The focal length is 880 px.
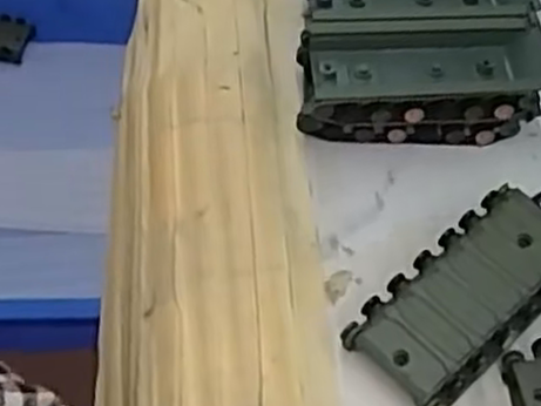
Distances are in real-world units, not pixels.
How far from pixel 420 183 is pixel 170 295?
10.9cm

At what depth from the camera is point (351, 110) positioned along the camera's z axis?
0.34 meters

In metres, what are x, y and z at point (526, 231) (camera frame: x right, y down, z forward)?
(0.094, 0.011, 0.317)

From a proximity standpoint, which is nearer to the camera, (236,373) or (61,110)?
(236,373)

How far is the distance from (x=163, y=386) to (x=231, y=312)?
3.3cm

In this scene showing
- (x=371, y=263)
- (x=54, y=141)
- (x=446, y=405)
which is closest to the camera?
(x=446, y=405)

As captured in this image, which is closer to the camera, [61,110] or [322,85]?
[322,85]

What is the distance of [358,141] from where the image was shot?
0.36m

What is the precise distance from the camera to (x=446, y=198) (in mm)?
343

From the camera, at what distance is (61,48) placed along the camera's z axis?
0.81m

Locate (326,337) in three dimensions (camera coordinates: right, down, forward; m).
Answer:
(0.020, 0.047, 0.308)

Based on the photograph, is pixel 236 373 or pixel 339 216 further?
pixel 339 216

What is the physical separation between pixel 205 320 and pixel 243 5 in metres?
0.17

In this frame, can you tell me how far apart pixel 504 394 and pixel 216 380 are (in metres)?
0.10

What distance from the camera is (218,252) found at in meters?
0.32

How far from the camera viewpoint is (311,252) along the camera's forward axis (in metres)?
0.33

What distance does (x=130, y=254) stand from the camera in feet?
1.09

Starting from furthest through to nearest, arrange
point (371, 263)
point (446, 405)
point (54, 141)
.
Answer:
point (54, 141) > point (371, 263) > point (446, 405)

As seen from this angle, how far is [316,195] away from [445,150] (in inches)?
2.35

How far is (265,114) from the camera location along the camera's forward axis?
36.5 cm

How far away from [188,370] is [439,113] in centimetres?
13.8

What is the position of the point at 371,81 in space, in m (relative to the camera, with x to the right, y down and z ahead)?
(0.040, -0.049, 0.348)

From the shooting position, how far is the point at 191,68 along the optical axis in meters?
0.38
